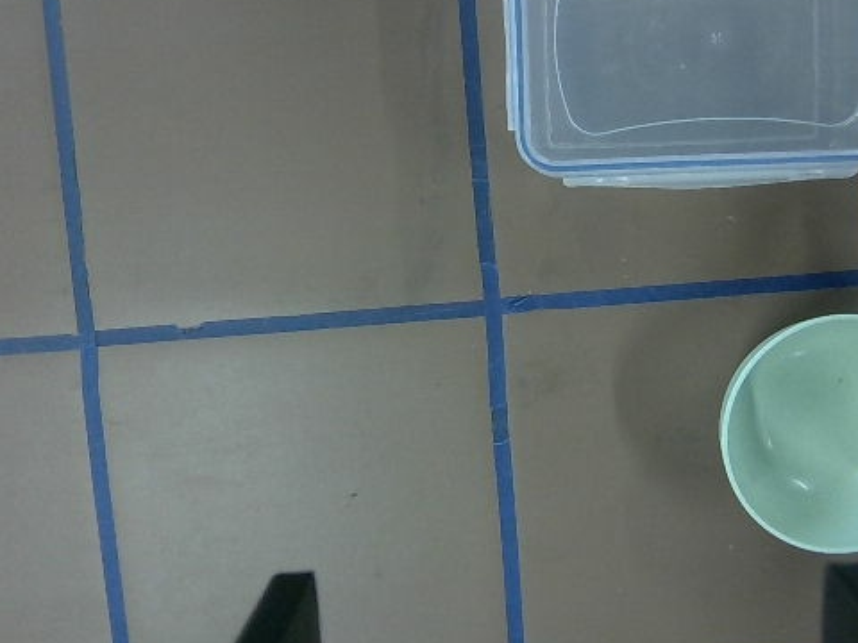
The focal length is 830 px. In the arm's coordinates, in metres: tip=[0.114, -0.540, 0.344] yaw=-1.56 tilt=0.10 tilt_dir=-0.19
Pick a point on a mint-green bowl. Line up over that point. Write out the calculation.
Mint-green bowl: pixel (841, 422)
Where the gripper would land: (516, 373)
Offset right in the image ~ 0.196 m
Offset up in the image ~ -0.034 m
Image right, in the arm's axes = (cos(yaw), sin(yaw)) = (cos(-1.56), sin(-1.56)) = (0.011, -1.000)
Image up, in the arm's axes = (-sin(yaw), cos(yaw)) = (1.000, 0.011)
Move = offset right * image right + offset up * image up = 0.196 * (0.011, -1.000) + (-0.034) * (1.000, 0.011) = (-0.032, -0.196) m
New position = tip + move = (0.114, -0.540) + (-0.032, -0.196) = (0.082, -0.736) m
Distance to move = sqrt((-0.032)**2 + (-0.196)**2) = 0.199 m
Lined up before moving (within 0.02 m)? 0.199 >= 0.02, so no
